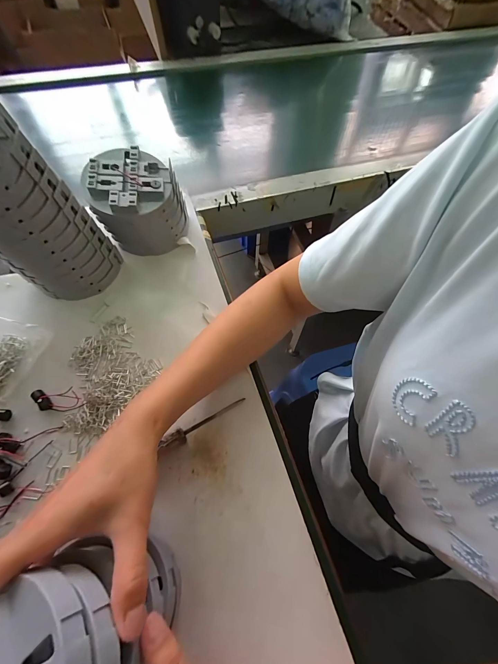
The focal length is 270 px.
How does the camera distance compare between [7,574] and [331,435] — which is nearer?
[7,574]

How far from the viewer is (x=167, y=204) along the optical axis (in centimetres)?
35.3

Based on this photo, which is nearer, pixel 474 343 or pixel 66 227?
pixel 474 343

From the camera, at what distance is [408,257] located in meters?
0.19

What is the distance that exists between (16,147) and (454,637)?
0.76 metres

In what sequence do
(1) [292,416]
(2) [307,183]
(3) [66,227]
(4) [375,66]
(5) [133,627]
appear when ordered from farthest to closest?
(4) [375,66]
(1) [292,416]
(2) [307,183]
(3) [66,227]
(5) [133,627]

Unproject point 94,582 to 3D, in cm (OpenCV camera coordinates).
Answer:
(-9.2, 15.1, 15.2)

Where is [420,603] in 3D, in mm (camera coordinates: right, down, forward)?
(268, 425, 375)

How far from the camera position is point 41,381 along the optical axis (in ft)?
1.00

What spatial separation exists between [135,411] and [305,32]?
0.96 metres

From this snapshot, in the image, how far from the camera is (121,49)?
1.64m

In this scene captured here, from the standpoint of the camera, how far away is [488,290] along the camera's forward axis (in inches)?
5.67

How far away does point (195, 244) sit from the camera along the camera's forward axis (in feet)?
1.31

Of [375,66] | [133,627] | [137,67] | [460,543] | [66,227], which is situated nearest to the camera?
[133,627]

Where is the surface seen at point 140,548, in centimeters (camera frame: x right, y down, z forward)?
(-6.7, 13.6, 15.9)

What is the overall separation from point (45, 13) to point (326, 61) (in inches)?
65.59

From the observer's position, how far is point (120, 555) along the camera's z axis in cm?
15.3

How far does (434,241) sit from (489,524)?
176 millimetres

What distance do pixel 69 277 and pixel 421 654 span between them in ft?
2.20

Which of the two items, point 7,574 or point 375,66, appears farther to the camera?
point 375,66

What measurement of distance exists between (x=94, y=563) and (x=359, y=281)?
28.3cm

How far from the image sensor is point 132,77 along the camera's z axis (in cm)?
65.4

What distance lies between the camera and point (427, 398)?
0.543 feet
